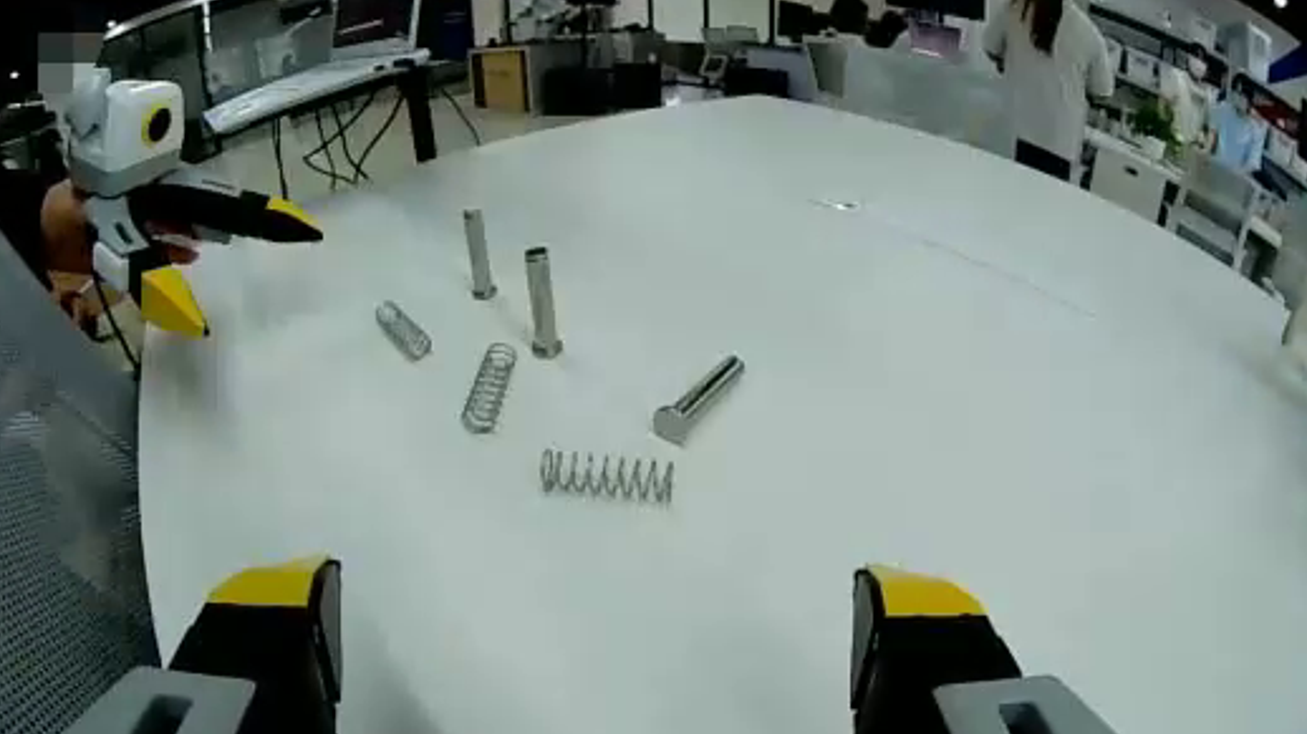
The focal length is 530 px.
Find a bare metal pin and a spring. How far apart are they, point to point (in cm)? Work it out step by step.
Bare metal pin: pixel (674, 419), depth ≈ 22.3 cm
Spring: pixel (606, 475), depth ≈ 21.4 cm
Offset in the image plane ≈ 3.6 cm
Depth offset = 22.3 − 21.4 = 0.9 cm
Total distance = √(offset in the image plane² + depth offset²) = √(3.6² + 0.9²) = 3.7 cm
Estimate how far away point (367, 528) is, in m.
0.193
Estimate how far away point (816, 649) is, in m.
0.140
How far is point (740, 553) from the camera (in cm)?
17.7
